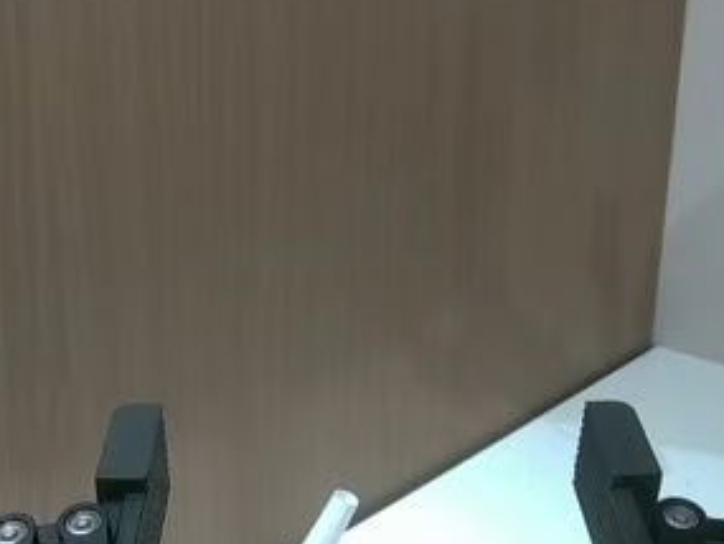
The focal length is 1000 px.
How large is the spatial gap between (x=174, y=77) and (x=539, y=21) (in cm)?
28.2

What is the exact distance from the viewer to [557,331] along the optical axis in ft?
2.368

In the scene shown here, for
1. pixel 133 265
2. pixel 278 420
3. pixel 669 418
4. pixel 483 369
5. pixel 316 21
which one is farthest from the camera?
pixel 669 418

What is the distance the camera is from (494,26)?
580 millimetres

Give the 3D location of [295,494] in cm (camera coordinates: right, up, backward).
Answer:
(-3.6, -11.9, -54.3)

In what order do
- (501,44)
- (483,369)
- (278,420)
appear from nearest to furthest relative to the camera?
(278,420)
(501,44)
(483,369)

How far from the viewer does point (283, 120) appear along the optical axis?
471 millimetres

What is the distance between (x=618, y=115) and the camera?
716 millimetres

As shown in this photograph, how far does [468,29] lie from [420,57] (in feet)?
0.145

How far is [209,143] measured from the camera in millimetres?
440

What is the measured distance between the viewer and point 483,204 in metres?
0.614

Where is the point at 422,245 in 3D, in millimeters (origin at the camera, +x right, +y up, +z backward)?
(35, 16, -577)

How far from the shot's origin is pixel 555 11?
0.625 meters

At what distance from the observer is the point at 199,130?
434mm

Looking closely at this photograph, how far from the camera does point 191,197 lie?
44.0 centimetres

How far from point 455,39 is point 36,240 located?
0.897 feet

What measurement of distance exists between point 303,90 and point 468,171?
0.152 m

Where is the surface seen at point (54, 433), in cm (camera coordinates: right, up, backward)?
(-12.8, -6.7, -41.4)

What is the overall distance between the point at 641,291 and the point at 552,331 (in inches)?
5.25

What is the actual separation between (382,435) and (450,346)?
0.073 metres

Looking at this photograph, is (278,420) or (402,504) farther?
(402,504)

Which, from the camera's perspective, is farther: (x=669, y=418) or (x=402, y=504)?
(x=669, y=418)
